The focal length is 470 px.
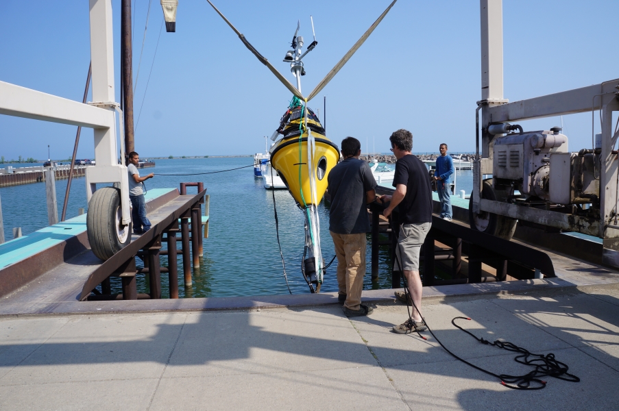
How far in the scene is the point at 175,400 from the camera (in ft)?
10.4

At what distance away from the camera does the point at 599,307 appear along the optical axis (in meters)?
4.87

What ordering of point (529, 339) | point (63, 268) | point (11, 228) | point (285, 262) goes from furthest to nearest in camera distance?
1. point (11, 228)
2. point (285, 262)
3. point (63, 268)
4. point (529, 339)

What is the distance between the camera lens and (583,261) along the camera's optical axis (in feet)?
22.5

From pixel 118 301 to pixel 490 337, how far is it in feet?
12.7

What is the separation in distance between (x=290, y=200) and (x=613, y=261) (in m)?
34.7

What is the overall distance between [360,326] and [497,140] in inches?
192

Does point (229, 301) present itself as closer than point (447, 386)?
No

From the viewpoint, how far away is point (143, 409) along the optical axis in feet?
10.1

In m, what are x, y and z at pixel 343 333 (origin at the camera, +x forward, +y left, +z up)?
(4.35, -0.31, -1.17)

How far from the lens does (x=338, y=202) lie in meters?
4.90

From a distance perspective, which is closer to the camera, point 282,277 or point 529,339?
point 529,339

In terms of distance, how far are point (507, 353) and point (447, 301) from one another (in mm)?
1343

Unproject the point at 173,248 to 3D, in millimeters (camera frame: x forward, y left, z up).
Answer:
(11031, 3153, -995)

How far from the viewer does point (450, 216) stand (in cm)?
1172

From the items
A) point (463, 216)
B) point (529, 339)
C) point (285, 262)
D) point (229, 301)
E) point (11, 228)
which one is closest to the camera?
point (529, 339)

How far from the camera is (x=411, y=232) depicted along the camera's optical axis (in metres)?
4.57

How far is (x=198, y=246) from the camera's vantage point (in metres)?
15.8

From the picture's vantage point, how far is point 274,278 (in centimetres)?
1327

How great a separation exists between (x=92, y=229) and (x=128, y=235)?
3.27ft

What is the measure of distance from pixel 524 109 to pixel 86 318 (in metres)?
6.63

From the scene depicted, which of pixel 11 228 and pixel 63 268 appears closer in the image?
pixel 63 268

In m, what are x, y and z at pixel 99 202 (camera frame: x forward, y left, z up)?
(7.31, 3.23, 0.05)
